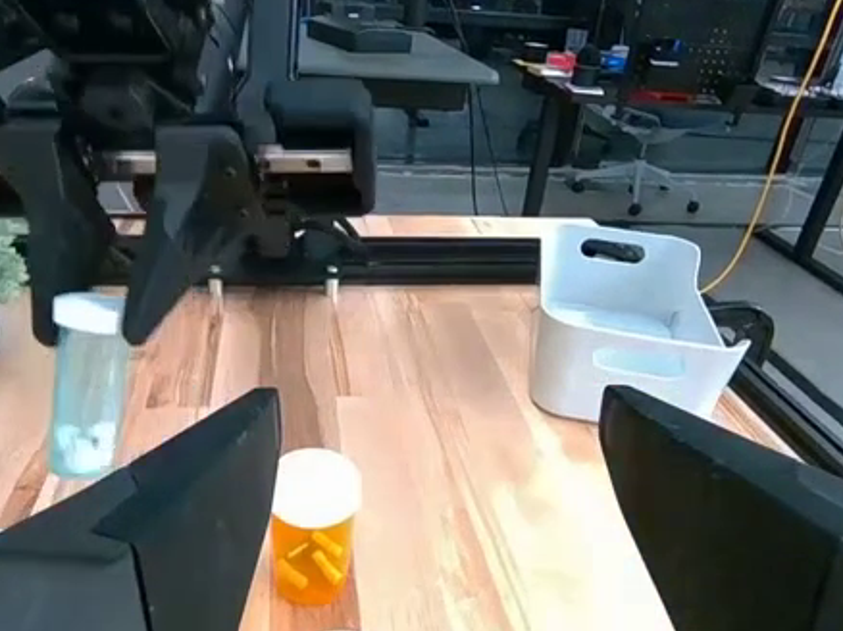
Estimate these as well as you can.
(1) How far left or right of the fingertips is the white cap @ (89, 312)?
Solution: left by 11.2 centimeters
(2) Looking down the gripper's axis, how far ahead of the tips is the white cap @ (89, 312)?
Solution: 9.7 centimeters
